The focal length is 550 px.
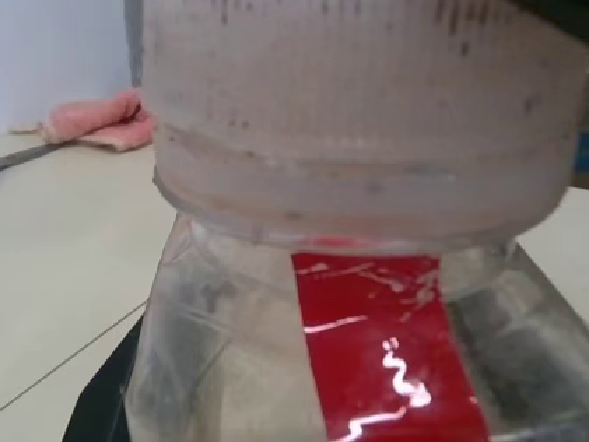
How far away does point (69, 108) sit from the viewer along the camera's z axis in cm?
62.9

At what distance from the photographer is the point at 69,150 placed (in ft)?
1.976

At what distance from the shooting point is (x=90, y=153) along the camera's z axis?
0.592m

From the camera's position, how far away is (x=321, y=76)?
0.059 m

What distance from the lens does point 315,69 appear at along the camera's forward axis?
0.059 metres

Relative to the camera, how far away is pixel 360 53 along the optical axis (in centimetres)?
5.6

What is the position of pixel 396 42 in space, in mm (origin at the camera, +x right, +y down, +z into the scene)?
(10, -17, 54)

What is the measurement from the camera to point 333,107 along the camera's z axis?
0.200ft

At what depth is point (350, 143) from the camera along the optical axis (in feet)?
0.203

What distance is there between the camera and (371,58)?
56 mm
